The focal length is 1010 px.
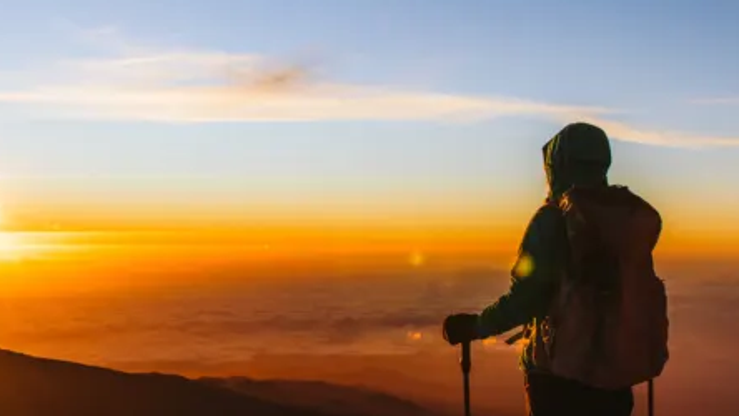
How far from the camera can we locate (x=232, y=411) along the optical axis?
161 feet

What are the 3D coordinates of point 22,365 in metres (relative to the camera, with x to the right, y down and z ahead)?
(-17.31, 7.89, 48.30)

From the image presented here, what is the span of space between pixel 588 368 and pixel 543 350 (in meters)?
0.27

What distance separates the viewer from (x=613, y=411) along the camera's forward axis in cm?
587

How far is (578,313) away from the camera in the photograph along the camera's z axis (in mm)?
5680

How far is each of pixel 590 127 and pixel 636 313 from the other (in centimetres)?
109

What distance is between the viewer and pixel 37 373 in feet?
156

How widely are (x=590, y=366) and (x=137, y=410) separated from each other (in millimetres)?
43586

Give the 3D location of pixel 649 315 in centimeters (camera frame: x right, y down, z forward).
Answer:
(150, 59, 574)

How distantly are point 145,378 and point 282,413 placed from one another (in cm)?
725

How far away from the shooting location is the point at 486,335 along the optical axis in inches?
233

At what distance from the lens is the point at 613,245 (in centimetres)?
566

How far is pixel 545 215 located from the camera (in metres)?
5.79

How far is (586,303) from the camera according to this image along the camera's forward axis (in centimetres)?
567

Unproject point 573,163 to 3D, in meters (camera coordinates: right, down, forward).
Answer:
(1.14, -0.24, 5.98)

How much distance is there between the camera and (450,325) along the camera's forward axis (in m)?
6.24

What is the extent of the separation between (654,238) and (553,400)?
1.05 metres

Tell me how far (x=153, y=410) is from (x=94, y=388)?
11.1 ft
